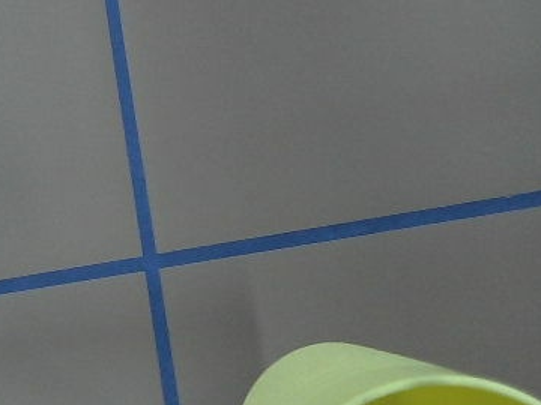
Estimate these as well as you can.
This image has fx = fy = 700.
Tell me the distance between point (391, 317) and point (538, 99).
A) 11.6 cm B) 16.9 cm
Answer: B
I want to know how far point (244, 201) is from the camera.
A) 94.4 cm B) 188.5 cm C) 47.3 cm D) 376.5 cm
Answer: C
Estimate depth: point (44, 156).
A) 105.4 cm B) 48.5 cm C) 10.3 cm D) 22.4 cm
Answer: B
